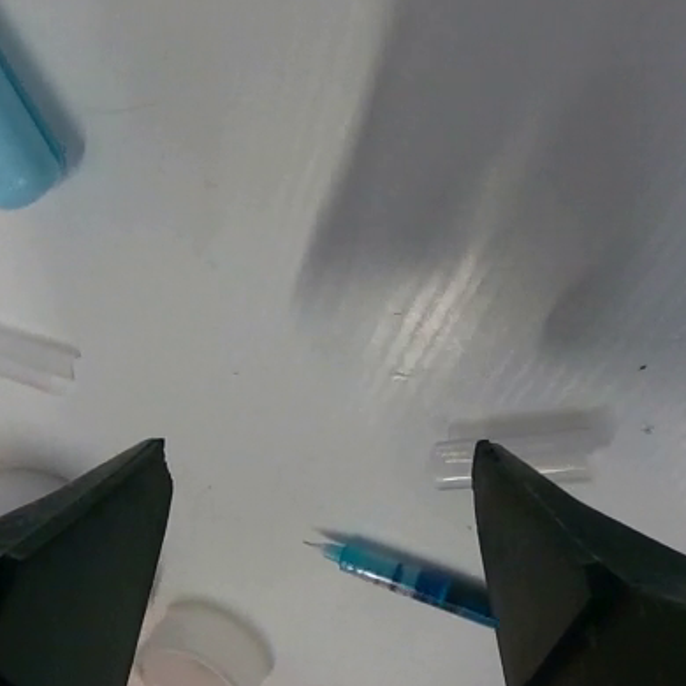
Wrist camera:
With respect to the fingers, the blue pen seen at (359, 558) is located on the right.
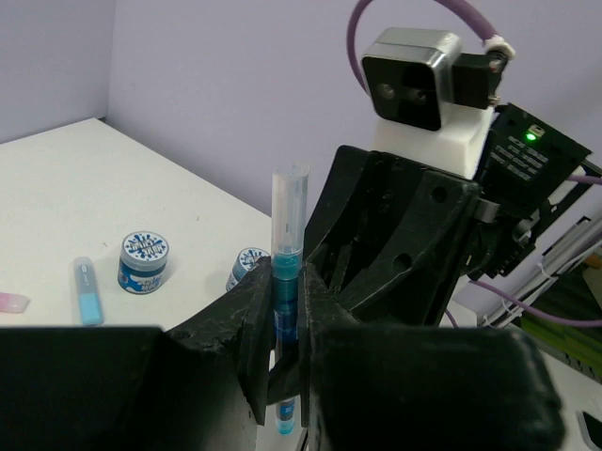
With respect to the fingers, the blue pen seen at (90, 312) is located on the left.
